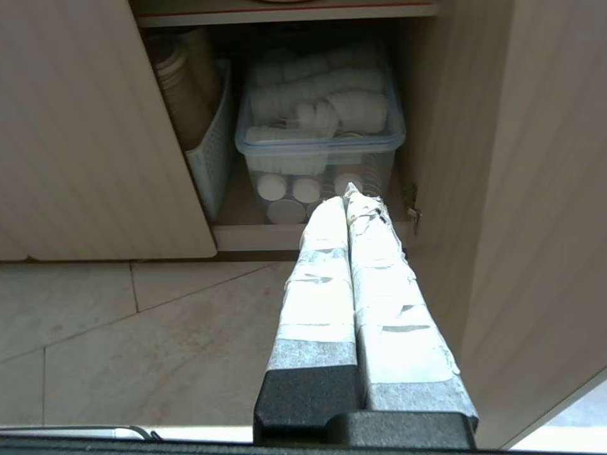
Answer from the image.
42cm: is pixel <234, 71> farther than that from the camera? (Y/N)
Y.
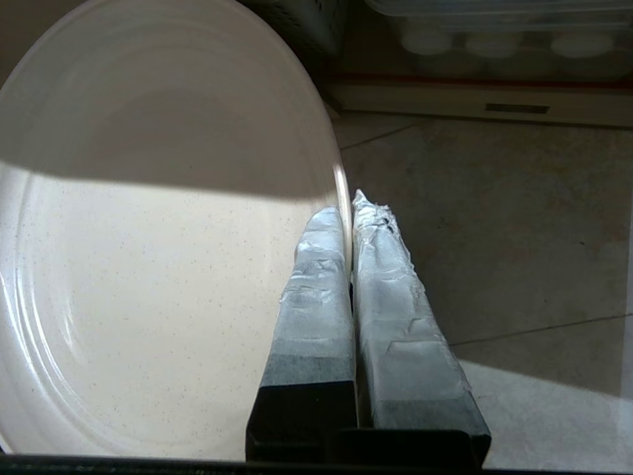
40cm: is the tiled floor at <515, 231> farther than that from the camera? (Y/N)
Y.
